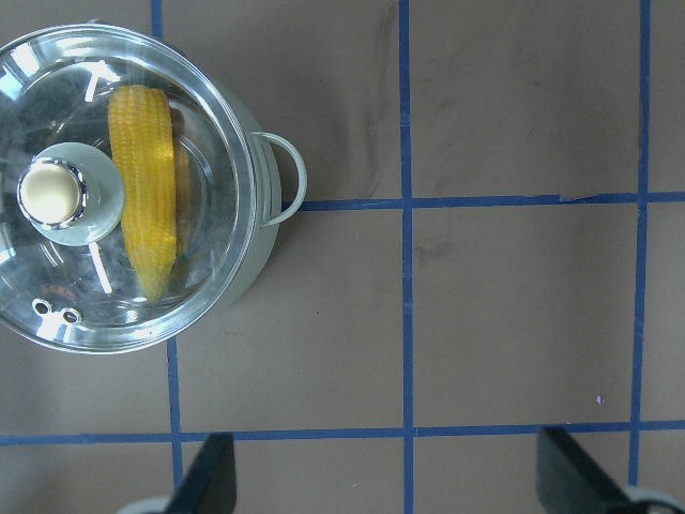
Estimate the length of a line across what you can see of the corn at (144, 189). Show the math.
True size ≈ 16.6 cm
Endpoints: (137, 86), (153, 302)
Size in the image = sqrt((153 - 137)^2 + (302 - 86)^2) = 217 px
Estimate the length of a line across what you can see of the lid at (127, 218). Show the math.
True size ≈ 23.6 cm
Endpoints: (127, 30), (127, 350)
Size in the image = 350 - 30 = 320 px
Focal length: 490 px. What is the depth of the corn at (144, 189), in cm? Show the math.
Depth = focal length * true size / size in the image = 490 * 16.6 / 217 = 37.5 cm
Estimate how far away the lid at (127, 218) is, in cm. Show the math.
Depth = focal length * true size / size in the image = 490 * 23.6 / 320 = 36.1 cm
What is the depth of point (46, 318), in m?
0.379
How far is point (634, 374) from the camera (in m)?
0.510
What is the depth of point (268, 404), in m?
0.515
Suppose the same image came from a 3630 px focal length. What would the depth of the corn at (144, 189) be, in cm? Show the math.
Depth = focal length * true size / size in the image = 3630 * 16.6 / 217 = 277.7 cm
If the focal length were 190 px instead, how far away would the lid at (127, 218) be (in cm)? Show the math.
Depth = focal length * true size / size in the image = 190 * 23.6 / 320 = 14.0 cm
